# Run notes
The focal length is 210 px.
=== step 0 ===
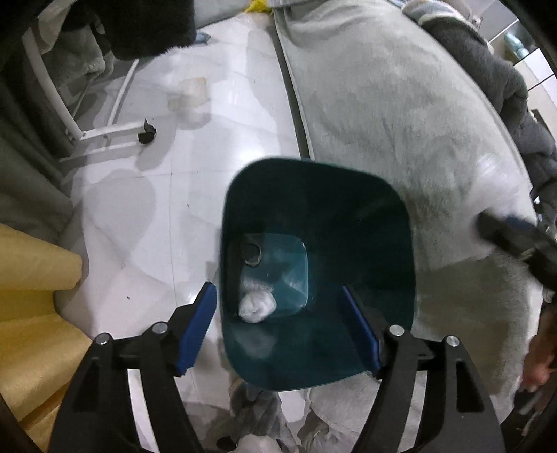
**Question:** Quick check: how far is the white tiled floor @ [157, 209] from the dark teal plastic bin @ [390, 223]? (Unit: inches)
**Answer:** 17.6in.

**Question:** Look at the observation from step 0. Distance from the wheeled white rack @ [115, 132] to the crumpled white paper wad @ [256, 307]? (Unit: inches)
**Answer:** 20.4in.

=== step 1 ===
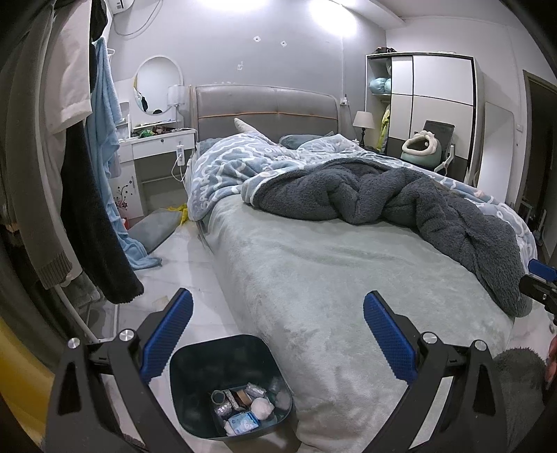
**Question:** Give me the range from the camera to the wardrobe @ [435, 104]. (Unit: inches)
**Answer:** 58.2in.

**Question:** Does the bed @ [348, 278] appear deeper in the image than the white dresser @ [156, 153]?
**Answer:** No.

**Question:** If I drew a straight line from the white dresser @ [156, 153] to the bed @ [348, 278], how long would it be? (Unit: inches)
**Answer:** 59.0in.

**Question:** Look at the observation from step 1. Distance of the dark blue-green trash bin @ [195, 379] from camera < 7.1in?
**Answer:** No.

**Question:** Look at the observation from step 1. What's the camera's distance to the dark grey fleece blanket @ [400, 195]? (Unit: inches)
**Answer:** 20.2in.

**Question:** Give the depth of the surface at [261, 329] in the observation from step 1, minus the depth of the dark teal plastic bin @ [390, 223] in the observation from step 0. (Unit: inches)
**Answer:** 5.8in.

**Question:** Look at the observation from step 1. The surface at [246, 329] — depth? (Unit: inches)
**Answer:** 20.3in.

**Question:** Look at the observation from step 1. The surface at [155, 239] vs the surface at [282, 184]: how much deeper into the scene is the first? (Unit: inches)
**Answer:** 24.1in.

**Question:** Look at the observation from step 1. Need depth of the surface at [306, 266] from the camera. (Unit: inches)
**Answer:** 16.1in.

